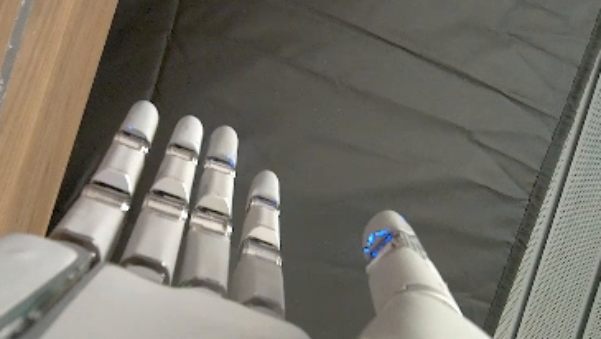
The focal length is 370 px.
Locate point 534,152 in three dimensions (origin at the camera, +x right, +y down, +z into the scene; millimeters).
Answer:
(441, -24, 806)

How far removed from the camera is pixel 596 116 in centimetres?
131.4

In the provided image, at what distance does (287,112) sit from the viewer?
614mm

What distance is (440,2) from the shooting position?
71.2 centimetres

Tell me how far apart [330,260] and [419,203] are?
0.641 ft

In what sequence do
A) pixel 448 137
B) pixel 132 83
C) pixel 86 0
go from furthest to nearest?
pixel 448 137 > pixel 132 83 > pixel 86 0

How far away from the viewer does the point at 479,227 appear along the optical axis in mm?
774

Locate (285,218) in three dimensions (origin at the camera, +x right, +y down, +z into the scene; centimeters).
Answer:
(-2.9, 7.8, 61.9)

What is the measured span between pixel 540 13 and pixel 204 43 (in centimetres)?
62.6

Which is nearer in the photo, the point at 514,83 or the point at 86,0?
the point at 86,0

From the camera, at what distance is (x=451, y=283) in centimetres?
76.2

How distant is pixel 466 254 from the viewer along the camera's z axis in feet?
2.520

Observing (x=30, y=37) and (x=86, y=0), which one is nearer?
(x=30, y=37)

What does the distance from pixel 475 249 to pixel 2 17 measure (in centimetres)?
80.4

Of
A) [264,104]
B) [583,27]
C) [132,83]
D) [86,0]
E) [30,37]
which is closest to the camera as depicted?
[30,37]

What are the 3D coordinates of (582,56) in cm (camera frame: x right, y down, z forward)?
(52.6, -19.2, 83.0)

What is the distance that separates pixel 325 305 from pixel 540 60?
58.8cm

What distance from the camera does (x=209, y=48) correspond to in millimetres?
576

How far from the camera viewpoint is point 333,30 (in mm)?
642

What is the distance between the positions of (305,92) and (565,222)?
1088 millimetres

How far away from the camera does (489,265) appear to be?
31.21 inches

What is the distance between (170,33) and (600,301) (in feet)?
4.728

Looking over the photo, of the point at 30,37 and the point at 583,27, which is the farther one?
the point at 583,27
